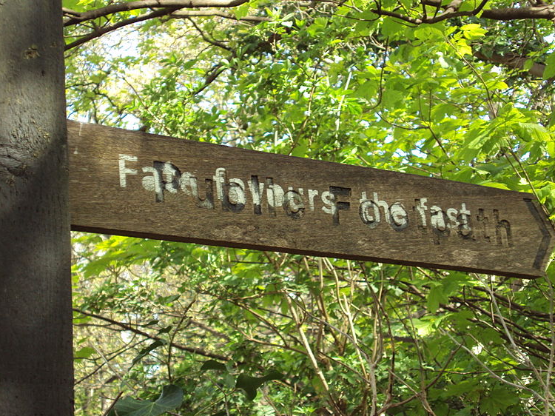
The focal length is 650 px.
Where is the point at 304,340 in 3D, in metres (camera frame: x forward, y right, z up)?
(3.39, 0.14, -0.70)

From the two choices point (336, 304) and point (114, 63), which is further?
point (114, 63)

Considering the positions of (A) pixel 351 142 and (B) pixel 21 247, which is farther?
(A) pixel 351 142

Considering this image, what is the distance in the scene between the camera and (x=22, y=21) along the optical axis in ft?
4.29

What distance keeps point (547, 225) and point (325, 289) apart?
5.15ft

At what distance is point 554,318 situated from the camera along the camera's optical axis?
3.27 meters

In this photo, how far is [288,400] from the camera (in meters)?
3.87

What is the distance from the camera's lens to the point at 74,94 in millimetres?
6649

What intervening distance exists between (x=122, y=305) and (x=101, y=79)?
3.59m

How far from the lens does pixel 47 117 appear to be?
4.26 ft

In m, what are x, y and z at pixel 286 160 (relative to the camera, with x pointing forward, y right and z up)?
(1.71, 0.02, 0.12)

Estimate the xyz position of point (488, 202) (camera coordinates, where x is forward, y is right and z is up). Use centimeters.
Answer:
(207, 68, 2)

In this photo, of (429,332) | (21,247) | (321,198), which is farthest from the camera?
(429,332)

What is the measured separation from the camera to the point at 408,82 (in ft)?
11.5

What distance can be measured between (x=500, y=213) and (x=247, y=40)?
2.77m

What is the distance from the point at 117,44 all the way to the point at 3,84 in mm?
6218

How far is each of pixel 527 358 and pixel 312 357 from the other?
1.55 meters

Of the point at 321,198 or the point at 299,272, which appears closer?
the point at 321,198

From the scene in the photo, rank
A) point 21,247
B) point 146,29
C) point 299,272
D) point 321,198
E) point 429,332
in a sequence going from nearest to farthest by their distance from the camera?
point 21,247
point 321,198
point 429,332
point 299,272
point 146,29

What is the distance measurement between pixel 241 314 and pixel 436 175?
143 cm

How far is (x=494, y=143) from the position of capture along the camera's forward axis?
8.84 feet

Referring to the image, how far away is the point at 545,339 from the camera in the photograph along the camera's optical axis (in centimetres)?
338

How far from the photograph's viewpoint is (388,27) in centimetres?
299
